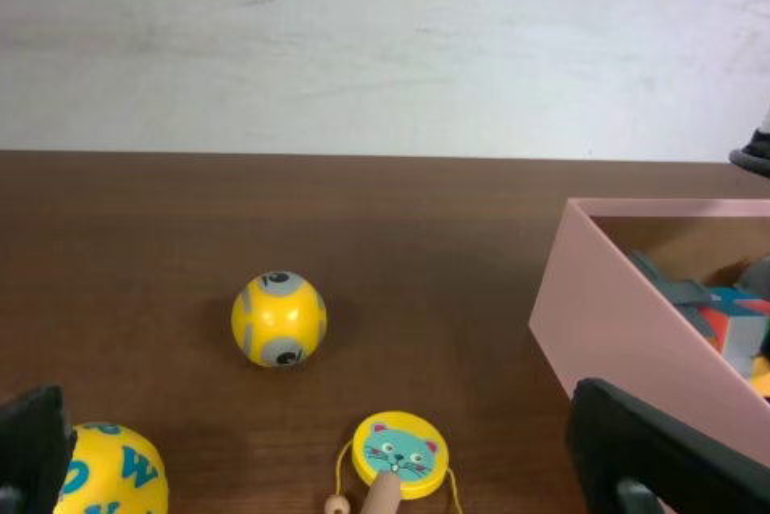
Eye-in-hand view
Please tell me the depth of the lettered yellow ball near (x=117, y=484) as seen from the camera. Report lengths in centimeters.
19.6
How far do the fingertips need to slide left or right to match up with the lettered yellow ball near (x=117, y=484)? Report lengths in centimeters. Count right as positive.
-7.7
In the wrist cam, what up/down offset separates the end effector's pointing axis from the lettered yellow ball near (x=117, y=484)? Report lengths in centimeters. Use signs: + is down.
10.2
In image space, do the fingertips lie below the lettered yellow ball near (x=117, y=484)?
no
